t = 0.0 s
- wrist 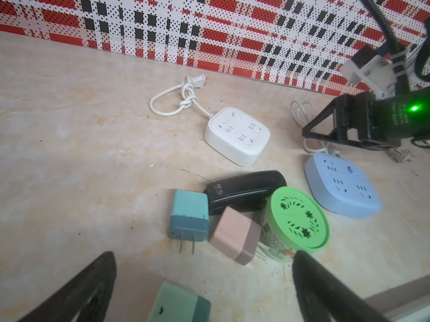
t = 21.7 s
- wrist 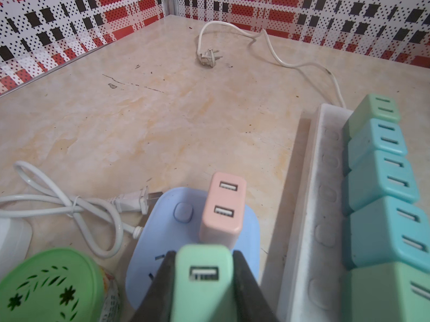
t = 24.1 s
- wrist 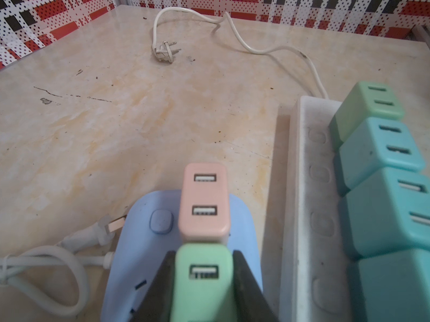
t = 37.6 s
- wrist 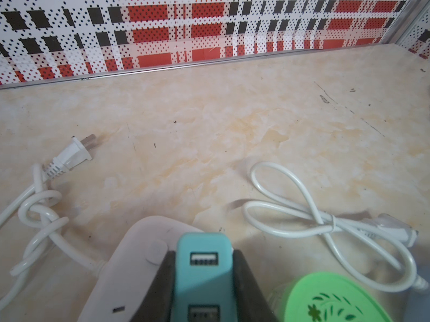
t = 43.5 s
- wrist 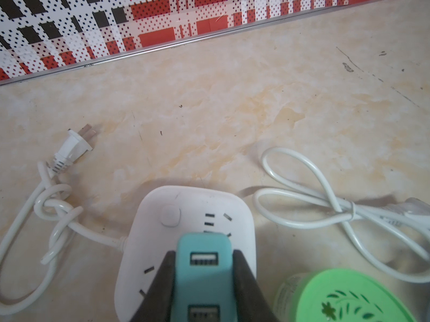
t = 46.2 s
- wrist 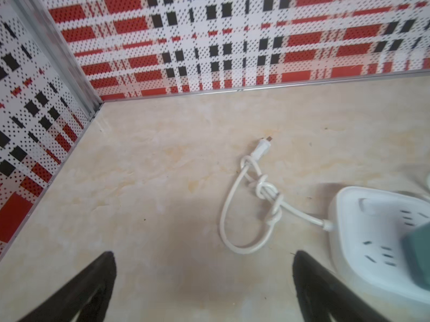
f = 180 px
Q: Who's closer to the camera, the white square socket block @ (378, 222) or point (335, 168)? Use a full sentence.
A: Between the white square socket block @ (378, 222) and point (335, 168), the one more in the foreground is the white square socket block @ (378, 222).
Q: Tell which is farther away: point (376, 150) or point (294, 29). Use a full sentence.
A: Of point (376, 150) and point (294, 29), the more remote from the camera is point (294, 29).
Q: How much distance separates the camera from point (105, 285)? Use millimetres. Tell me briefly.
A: Looking through the camera, point (105, 285) is about 84 mm away.
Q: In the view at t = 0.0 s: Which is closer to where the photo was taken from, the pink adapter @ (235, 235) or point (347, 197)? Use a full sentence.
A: Of the pink adapter @ (235, 235) and point (347, 197), the shallower in depth is the pink adapter @ (235, 235).
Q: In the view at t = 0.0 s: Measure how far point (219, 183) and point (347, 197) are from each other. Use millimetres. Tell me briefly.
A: From point (219, 183) to point (347, 197) it is 193 mm.
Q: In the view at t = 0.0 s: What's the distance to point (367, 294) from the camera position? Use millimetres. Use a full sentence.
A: From the look of it, point (367, 294) is 226 mm from the camera.
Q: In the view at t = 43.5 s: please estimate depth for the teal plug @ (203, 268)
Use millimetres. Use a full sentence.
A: In camera coordinates, the teal plug @ (203, 268) has a depth of 78 mm.
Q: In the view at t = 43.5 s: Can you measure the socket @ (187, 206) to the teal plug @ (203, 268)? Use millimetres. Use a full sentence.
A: From the socket @ (187, 206) to the teal plug @ (203, 268) it is 68 mm.
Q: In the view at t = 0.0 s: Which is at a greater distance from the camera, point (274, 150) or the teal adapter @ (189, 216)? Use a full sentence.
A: Depth comparison of point (274, 150) and the teal adapter @ (189, 216): the farther is point (274, 150).
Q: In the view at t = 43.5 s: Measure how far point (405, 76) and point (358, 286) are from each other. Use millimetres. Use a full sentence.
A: Measured in 3D, the distance from point (405, 76) to point (358, 286) is 321 mm.
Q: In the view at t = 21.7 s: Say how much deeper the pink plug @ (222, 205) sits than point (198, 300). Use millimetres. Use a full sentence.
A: With point (198, 300) set to zero depth, the pink plug @ (222, 205) sits at 47 mm.
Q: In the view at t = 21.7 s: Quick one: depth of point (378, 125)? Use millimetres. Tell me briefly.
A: The range from the camera to point (378, 125) is 176 mm.
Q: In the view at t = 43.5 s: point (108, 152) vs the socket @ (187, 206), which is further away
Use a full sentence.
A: Between point (108, 152) and the socket @ (187, 206), the more distant from the lens is point (108, 152).
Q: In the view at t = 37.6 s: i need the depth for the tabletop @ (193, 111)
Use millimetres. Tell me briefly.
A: The scene depth at the tabletop @ (193, 111) is 274 mm.
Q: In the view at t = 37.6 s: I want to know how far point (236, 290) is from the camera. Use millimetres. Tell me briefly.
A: Point (236, 290) is at a depth of 76 mm.
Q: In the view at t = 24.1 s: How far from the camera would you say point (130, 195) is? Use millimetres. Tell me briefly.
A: Measured from the camera, point (130, 195) is 175 mm away.
